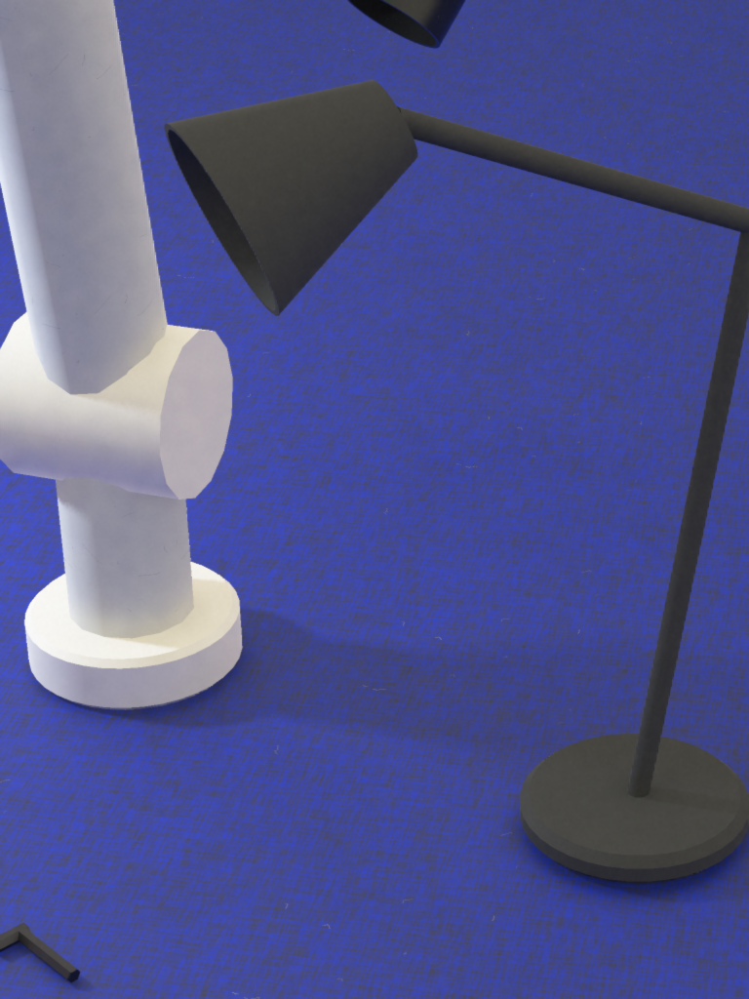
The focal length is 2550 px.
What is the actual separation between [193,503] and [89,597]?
23.3cm

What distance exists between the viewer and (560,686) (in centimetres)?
149.7

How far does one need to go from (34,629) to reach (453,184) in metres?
0.828

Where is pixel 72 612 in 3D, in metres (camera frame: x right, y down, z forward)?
(-0.179, 0.067, 1.510)

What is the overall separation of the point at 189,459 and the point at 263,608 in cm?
17.3

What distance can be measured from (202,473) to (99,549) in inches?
2.90

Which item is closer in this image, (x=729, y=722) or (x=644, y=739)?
(x=644, y=739)

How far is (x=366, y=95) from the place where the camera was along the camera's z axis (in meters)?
1.120

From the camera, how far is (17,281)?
6.737 feet

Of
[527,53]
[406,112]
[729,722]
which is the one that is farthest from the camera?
[527,53]

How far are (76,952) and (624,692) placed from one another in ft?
1.229

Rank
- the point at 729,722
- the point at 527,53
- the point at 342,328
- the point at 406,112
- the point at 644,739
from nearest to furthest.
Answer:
the point at 406,112 → the point at 644,739 → the point at 729,722 → the point at 342,328 → the point at 527,53

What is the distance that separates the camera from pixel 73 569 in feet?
4.881

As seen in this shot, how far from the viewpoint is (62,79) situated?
4.264 feet

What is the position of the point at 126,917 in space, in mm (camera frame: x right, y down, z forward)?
(-128, 216, 1317)

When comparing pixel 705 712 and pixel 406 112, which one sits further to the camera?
pixel 705 712

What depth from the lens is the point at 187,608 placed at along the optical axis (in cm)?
151.2

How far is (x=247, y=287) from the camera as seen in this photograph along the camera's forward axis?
2.027 metres

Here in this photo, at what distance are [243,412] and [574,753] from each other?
0.515 meters

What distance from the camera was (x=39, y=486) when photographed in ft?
5.710

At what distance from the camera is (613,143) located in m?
2.282

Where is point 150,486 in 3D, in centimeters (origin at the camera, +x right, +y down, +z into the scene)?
(-12.5, -0.7, 143.0)

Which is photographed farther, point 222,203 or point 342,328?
point 342,328
